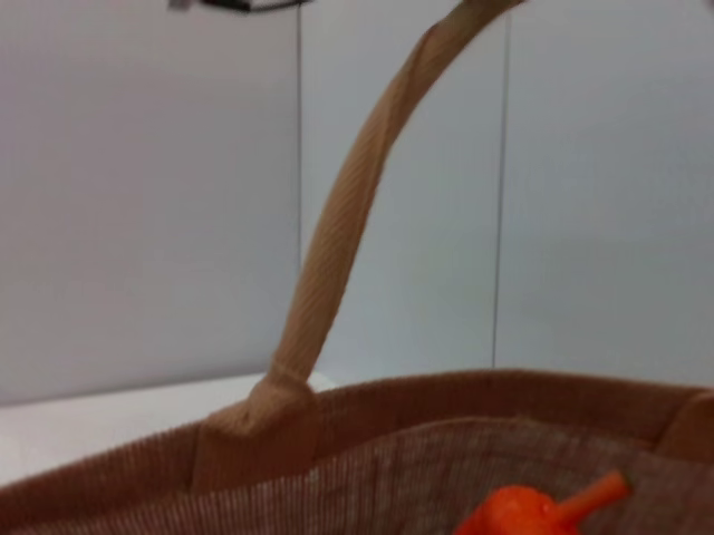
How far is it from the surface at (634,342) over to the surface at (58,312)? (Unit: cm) 63.5 cm
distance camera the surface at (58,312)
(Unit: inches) 31.5 in
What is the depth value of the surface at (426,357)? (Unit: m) 0.702 m
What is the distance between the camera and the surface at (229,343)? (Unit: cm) 92.1 cm
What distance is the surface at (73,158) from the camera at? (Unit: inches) 30.9 in
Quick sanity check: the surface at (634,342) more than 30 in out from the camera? no
